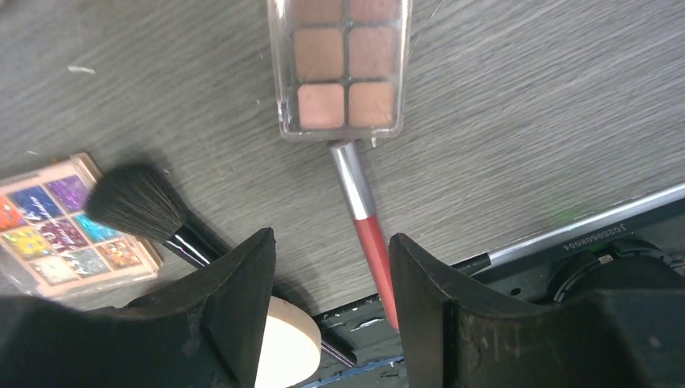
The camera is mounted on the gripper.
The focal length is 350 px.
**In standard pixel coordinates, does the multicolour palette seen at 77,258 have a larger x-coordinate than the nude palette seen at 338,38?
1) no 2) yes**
1

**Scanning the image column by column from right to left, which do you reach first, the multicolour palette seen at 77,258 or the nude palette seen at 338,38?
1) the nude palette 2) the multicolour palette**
1

